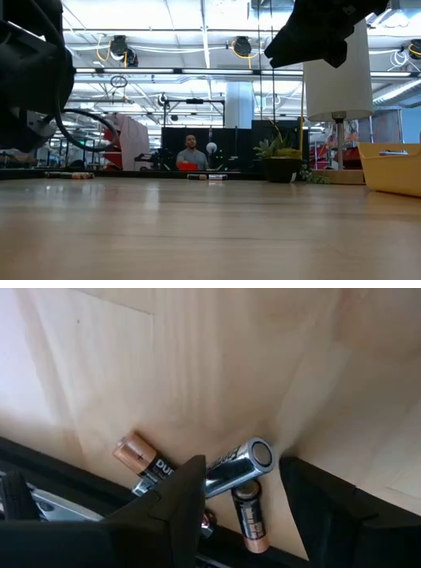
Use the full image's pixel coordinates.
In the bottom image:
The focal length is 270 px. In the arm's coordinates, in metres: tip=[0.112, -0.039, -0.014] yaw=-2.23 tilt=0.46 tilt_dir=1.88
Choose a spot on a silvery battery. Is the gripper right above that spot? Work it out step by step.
Silvery battery: pixel (241, 463)
Where the gripper would land: (247, 469)
Offset right in the image: about -0.002 m
Offset up in the image: about 0.010 m
Image right, in the arm's axes = (cos(yaw), sin(yaw)) = (cos(-2.23), sin(-2.23)) = (-0.612, -0.790)
Image up, in the arm's axes = (-sin(yaw), cos(yaw)) = (0.790, -0.612)
Move = offset right * image right + offset up * image up = -0.002 * (-0.612, -0.790) + 0.010 * (0.790, -0.612) = (0.009, -0.005) m
New position = tip + move = (0.112, -0.039) + (0.009, -0.005) = (0.121, -0.044) m
Distance to move = sqrt(0.009^2 + (-0.005)^2) = 0.010 m
Lined up (within 0.02 m)? 0.010 < 0.02, so yes
